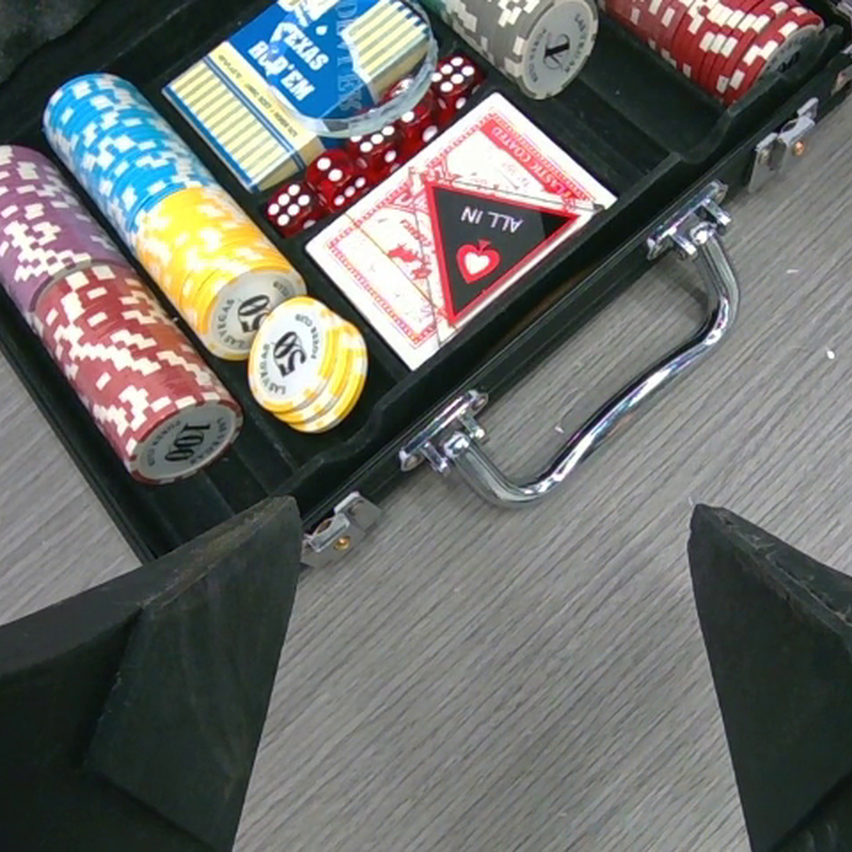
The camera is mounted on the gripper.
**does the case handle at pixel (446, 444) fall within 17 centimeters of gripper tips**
Yes.

